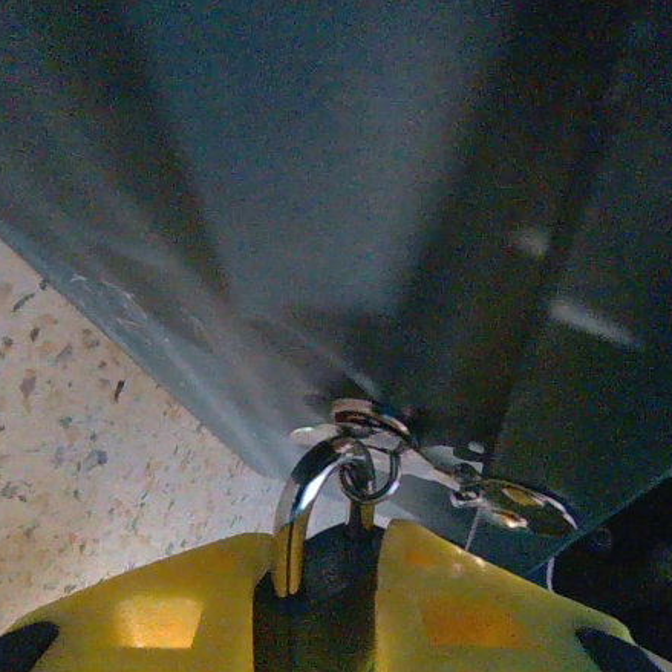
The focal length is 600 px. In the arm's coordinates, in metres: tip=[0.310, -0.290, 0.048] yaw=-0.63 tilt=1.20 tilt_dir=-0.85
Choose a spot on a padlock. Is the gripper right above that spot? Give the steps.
Padlock: pixel (299, 655)
Going straight down, the gripper lands at: (113, 487)
Error right in the picture ≈ -0.016 m (as if seen from straight overhead; perspective puts the point's pixel right of the landing spot)
Error up in the picture ≈ 0.005 m (as if seen from straight overhead; perspective puts the point's pixel below the landing spot)
Picture right, in the arm's axes = (cos(yaw), sin(yaw)) = (cos(-0.63), sin(-0.63)) = (0.808, -0.589)
Picture up, in the arm's axes = (-sin(yaw), cos(yaw)) = (0.589, 0.808)
Move = error right * picture right + error up * picture up = -0.016 * (0.808, -0.589) + 0.005 * (0.589, 0.808) = (-0.010, 0.013) m
New position = tip + move = (0.310, -0.290) + (-0.010, 0.013) = (0.300, -0.277) m
Distance to move = sqrt((-0.010)^2 + 0.013^2) = 0.016 m
Lined up (within 0.02 m)? 0.016 < 0.02, so yes
